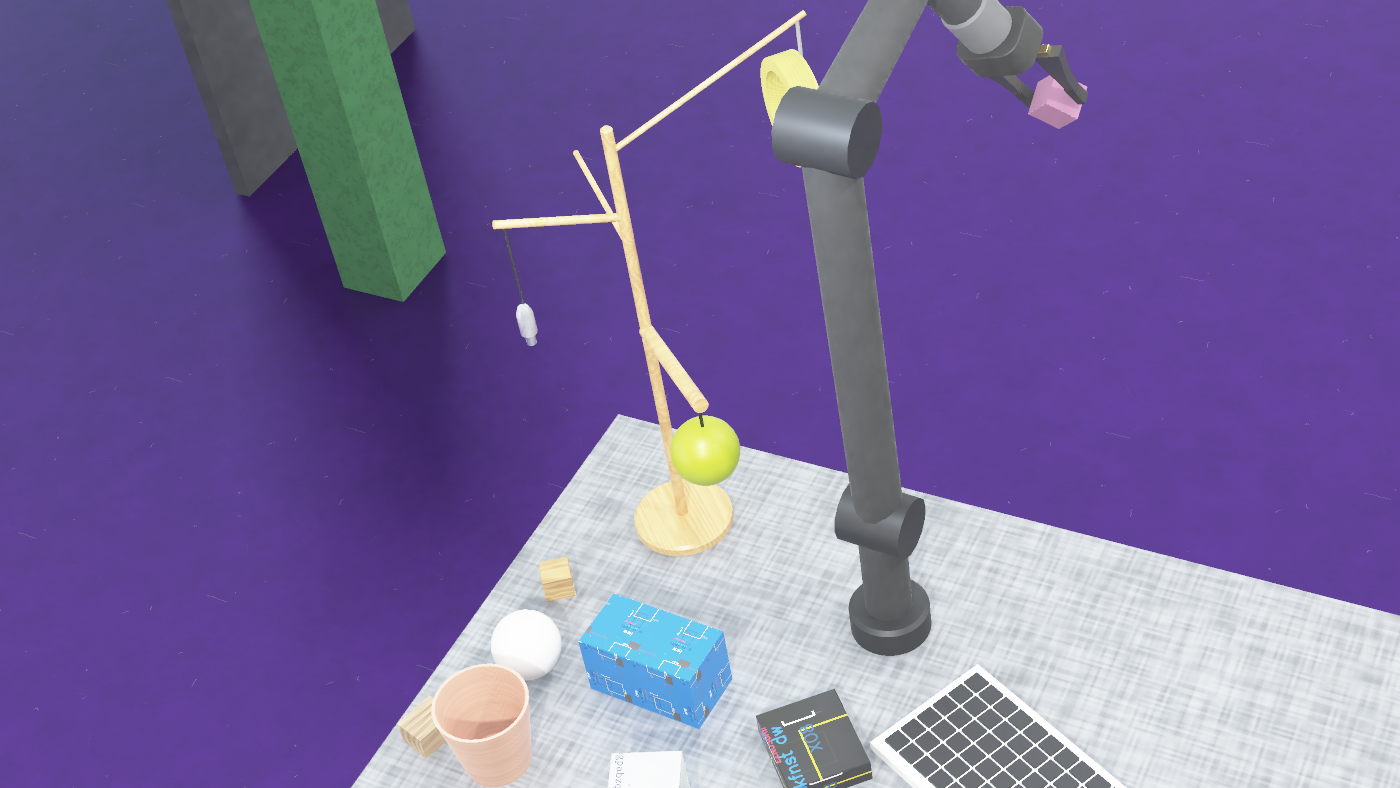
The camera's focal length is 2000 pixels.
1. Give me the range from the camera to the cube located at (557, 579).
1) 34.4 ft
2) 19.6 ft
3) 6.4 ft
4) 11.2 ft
3
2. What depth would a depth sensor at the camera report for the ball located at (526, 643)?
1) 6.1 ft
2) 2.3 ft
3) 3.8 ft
1
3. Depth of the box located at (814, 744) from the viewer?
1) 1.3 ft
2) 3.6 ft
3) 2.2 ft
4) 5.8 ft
4
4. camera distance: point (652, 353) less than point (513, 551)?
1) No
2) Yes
2
